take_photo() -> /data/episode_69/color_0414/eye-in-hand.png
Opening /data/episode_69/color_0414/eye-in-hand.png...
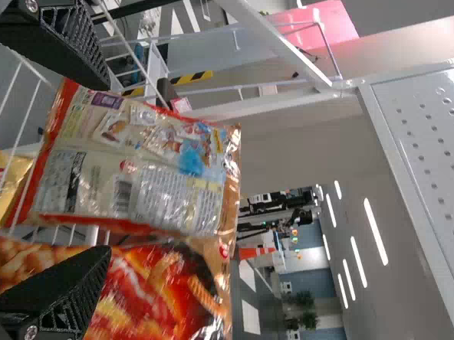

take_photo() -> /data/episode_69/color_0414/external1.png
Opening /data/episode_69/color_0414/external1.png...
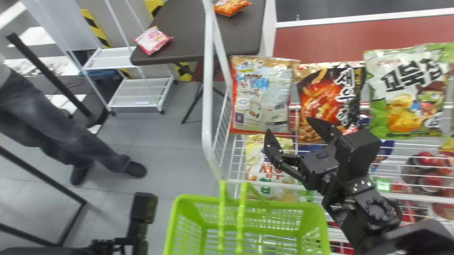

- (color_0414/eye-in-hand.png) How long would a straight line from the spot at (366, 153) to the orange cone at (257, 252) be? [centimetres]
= 438
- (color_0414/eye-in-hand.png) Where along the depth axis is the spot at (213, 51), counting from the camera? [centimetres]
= 227
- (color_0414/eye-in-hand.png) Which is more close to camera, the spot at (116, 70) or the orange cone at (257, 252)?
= spot at (116, 70)
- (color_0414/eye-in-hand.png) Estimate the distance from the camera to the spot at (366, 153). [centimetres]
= 198
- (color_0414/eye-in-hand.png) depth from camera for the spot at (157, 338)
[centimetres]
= 22
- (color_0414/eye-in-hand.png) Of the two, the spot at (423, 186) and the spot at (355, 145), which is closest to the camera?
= spot at (423, 186)
